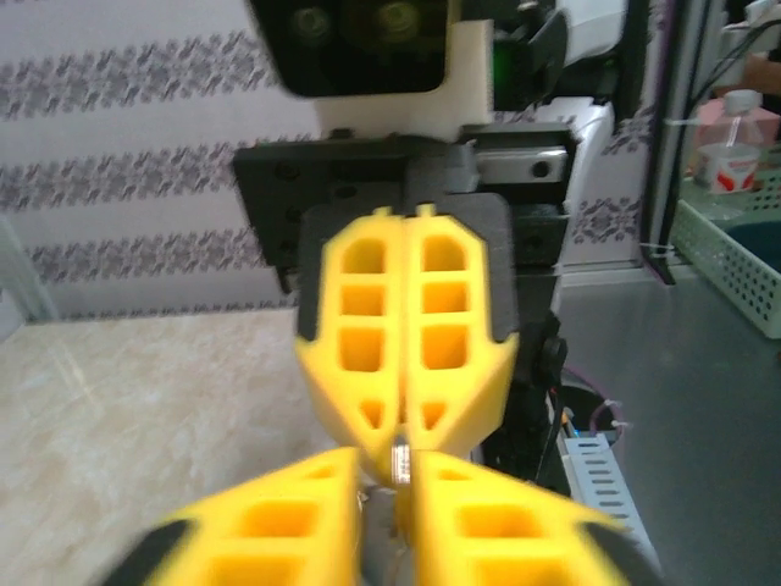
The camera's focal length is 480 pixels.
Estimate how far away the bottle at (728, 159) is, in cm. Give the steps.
Actual size ≈ 16.3 cm
Edge pixels: (719, 219), (739, 91)
Apparent size = √((739 − 719)² + (219 − 91)²) = 130 px
Depth = focal length × actual size / apparent size = 480 × 16.3 / 130 = 60.2 cm
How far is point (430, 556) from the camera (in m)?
0.07
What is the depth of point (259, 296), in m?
0.81
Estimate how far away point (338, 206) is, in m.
0.13
